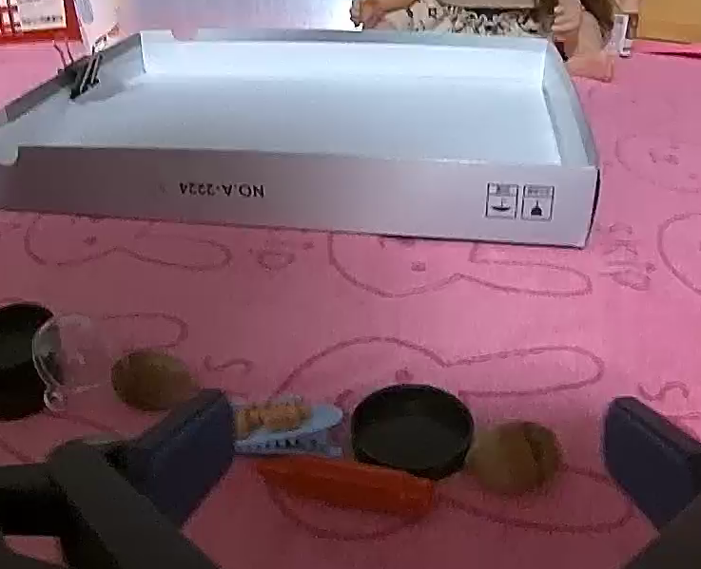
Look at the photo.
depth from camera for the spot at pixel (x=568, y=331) 0.234 meters.
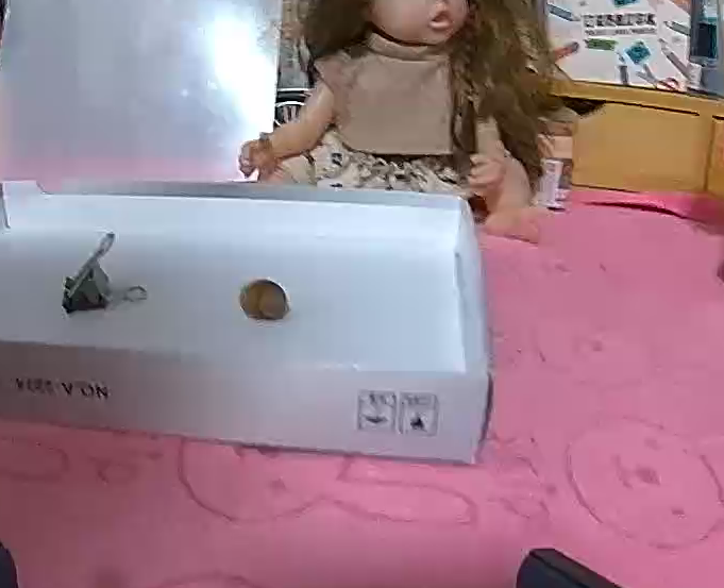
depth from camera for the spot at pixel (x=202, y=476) 0.256 meters.
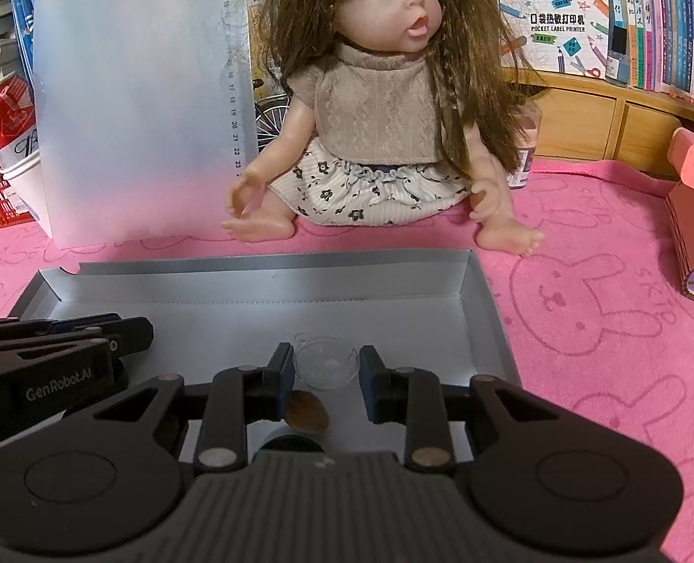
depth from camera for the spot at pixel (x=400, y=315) 0.192 meters.
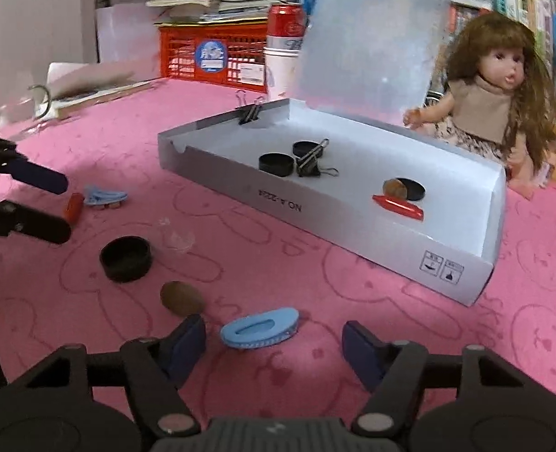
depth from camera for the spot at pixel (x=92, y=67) 0.541 meters.
